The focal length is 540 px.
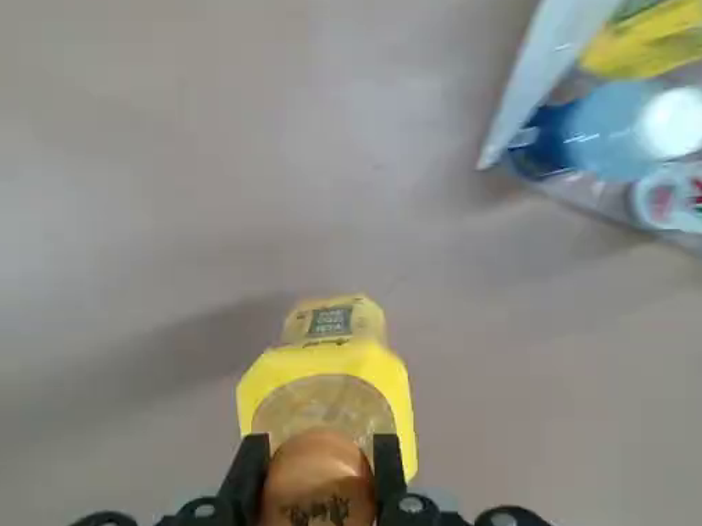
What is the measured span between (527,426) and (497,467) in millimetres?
55

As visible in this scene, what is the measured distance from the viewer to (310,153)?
51.7cm

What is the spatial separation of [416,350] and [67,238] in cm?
35.8

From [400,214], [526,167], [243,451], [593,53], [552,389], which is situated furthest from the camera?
[552,389]

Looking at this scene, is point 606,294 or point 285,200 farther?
point 606,294

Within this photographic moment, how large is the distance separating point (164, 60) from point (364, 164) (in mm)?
207

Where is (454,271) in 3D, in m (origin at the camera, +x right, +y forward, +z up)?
(0.105, 0.545, -0.008)

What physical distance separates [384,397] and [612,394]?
1.603ft

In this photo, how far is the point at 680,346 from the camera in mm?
579

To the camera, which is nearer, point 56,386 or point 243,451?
point 243,451

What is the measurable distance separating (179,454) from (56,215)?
26.5 centimetres

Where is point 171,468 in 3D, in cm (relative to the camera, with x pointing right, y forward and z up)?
(-18.5, 54.9, -21.1)

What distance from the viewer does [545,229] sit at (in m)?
0.547

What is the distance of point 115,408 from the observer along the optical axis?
21.07 inches

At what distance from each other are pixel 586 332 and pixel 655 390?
109 mm

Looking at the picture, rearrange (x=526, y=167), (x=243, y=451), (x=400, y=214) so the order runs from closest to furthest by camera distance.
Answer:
(x=243, y=451) → (x=526, y=167) → (x=400, y=214)

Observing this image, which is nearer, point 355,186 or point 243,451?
point 243,451

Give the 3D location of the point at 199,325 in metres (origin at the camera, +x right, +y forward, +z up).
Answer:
(-0.150, 0.531, -0.062)

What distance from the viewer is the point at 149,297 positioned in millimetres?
523

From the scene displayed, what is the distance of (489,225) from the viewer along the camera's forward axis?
54.2cm

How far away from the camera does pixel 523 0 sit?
51.2cm

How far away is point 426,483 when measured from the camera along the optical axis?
575mm

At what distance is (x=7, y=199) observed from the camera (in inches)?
19.64
